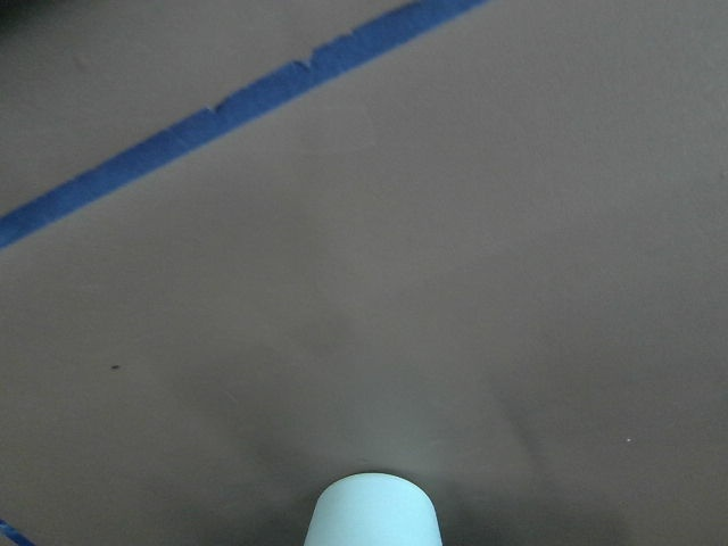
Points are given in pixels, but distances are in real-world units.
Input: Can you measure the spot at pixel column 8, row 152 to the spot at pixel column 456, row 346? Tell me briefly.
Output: Roughly 169 mm in a straight line.
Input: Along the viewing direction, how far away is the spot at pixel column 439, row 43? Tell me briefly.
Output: About 149 mm from the camera.
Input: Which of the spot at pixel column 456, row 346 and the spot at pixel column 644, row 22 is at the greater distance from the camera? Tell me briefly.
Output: Looks like the spot at pixel column 456, row 346.
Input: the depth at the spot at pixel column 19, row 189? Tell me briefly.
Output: It's about 179 mm away.
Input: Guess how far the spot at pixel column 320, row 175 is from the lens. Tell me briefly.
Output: 171 mm or so.
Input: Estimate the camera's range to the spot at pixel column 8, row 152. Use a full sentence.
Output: The camera is 172 mm from the spot at pixel column 8, row 152.
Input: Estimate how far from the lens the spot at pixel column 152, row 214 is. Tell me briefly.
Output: It's 181 mm away.
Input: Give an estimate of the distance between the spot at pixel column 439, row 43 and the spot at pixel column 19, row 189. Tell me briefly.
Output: Looks like 146 mm.
